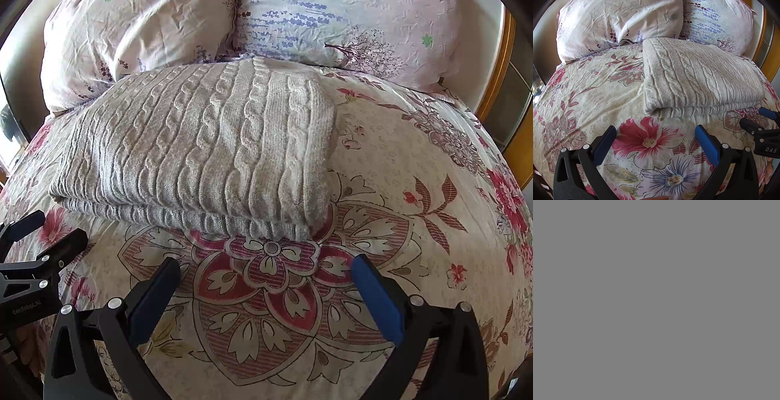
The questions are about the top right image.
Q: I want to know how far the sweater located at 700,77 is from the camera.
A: 117 millimetres
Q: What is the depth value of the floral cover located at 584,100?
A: 137 millimetres
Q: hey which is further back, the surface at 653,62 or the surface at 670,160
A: the surface at 653,62
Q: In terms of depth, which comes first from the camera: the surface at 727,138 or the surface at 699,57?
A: the surface at 727,138
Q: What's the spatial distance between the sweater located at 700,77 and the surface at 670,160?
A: 111 millimetres
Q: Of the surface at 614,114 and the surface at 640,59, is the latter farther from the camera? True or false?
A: true
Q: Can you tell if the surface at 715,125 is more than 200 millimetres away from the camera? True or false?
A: false
